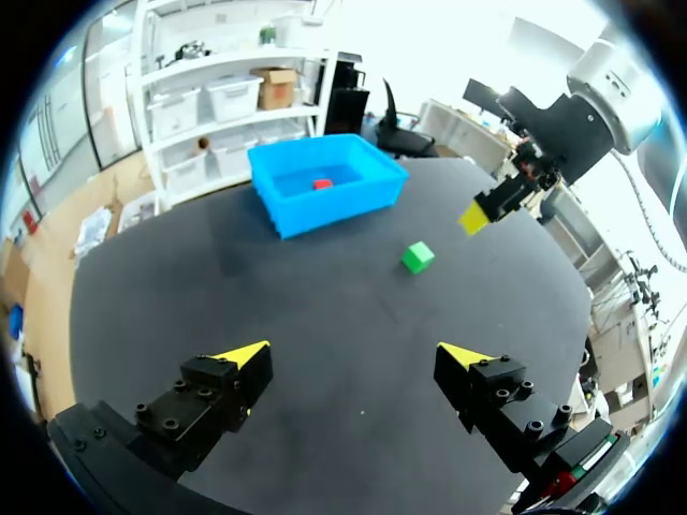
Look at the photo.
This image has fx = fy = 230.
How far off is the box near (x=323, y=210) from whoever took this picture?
0.312 metres.

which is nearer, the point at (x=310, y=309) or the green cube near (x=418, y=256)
The point at (x=310, y=309).

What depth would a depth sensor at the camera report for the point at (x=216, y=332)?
0.211 metres.

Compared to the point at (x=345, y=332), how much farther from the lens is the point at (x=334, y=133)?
1.312 metres.

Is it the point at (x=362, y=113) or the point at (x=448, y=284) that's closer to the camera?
The point at (x=448, y=284).

